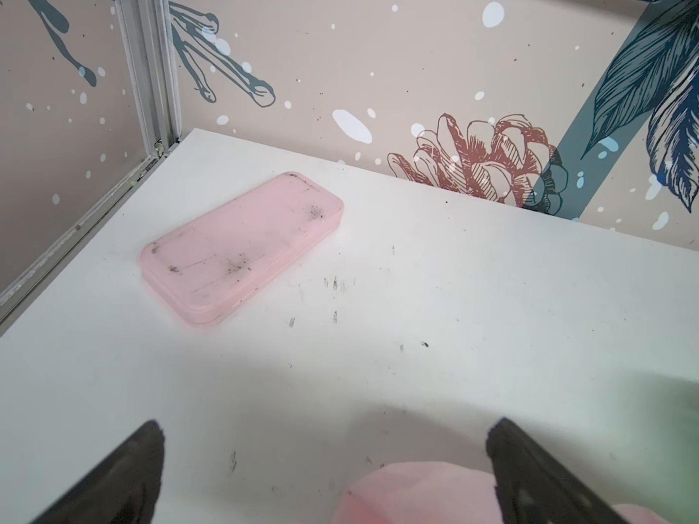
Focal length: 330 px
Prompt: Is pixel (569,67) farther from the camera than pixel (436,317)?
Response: yes

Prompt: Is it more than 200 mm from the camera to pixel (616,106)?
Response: yes

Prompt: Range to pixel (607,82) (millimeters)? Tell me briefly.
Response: Estimated at 417 mm.

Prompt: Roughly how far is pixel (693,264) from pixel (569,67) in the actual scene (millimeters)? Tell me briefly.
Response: About 331 mm, straight-line.

